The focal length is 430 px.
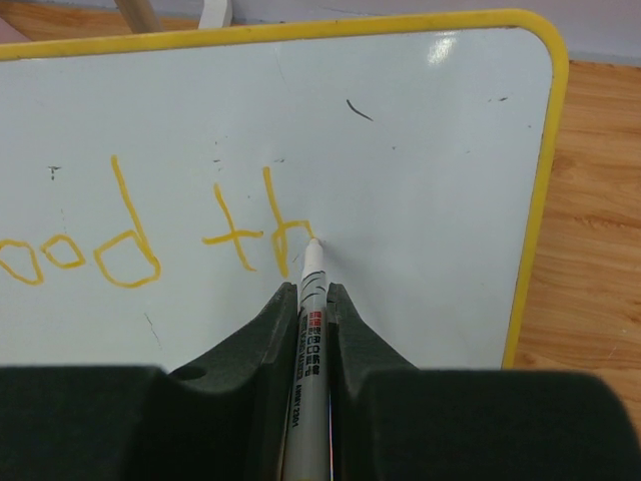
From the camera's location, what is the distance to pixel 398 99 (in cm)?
16.7

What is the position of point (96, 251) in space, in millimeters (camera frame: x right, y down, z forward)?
(-106, 5, 206)

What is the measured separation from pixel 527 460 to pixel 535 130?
0.166 m

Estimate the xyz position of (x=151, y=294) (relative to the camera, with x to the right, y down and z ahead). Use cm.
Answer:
(-8.4, 2.7, 21.7)

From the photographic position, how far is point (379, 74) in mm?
163

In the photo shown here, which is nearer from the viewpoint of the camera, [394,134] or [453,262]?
[394,134]

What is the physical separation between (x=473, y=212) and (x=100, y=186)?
0.538 ft

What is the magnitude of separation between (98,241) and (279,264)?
0.086 m

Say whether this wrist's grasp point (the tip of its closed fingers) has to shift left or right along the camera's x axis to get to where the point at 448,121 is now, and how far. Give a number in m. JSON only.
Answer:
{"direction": "right", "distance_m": 0.053}

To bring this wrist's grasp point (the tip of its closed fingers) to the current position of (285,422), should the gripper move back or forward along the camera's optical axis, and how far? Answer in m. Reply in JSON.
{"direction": "back", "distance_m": 0.054}

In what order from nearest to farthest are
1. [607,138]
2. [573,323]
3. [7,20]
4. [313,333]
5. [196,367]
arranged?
[196,367] < [313,333] < [573,323] < [607,138] < [7,20]

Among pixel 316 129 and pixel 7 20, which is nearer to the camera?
pixel 316 129

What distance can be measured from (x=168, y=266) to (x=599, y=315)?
0.331 meters

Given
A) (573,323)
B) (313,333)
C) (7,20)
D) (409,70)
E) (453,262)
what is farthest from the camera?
(7,20)

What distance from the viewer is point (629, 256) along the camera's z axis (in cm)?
35.9

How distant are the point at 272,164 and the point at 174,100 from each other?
46mm

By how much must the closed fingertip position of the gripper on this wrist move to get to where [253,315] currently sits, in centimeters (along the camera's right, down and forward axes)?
(-3.2, 1.9, 7.0)

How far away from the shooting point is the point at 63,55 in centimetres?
16.7

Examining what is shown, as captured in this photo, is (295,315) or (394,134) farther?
(394,134)

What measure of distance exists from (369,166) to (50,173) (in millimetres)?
139

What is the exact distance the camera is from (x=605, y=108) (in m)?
0.424

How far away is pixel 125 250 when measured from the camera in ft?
0.673

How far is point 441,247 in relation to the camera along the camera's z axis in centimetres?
19.4

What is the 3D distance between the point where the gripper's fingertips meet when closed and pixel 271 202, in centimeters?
5.7

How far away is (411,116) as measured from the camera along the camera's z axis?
16.9cm

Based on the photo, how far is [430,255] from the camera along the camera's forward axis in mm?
196

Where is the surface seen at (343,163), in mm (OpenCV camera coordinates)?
(10, -32, 180)
